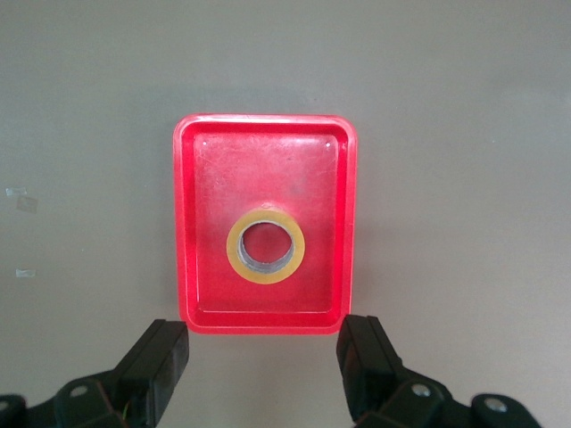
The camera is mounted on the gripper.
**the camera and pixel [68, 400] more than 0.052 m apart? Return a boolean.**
true

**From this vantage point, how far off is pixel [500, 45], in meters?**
Roughly 0.505 m.

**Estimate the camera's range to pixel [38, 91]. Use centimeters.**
It's roughly 50.8 cm from the lens.

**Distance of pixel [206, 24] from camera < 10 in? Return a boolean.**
false

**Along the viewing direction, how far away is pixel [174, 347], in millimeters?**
Close to 147 mm.

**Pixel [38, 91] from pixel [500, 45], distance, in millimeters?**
roughly 688 mm

